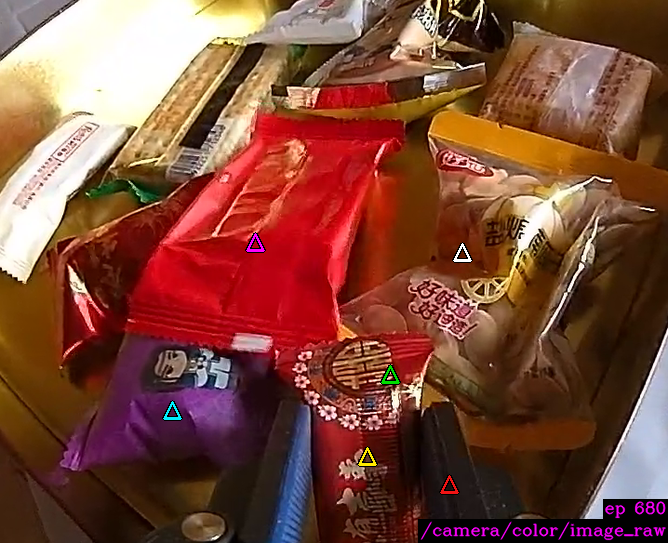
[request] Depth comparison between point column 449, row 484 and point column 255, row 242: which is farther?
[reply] Point column 255, row 242
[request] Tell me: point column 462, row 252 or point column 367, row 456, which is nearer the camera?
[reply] Point column 367, row 456
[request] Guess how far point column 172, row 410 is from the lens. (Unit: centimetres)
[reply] About 13.4 cm
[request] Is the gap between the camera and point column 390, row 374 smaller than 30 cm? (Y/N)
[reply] Y
